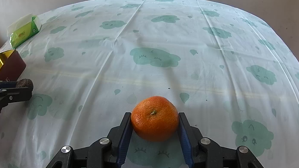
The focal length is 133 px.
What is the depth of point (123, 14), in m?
0.31
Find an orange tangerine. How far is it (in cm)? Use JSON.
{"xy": [155, 118], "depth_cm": 9.7}
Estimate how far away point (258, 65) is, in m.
0.18
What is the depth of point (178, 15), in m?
0.30
